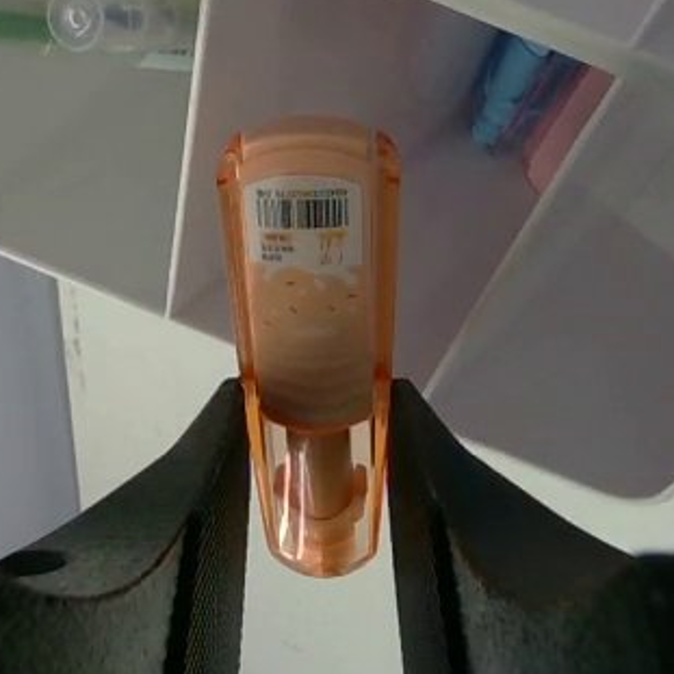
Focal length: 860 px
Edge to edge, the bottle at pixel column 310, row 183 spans 2 cm.
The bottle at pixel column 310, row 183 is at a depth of 11 cm.
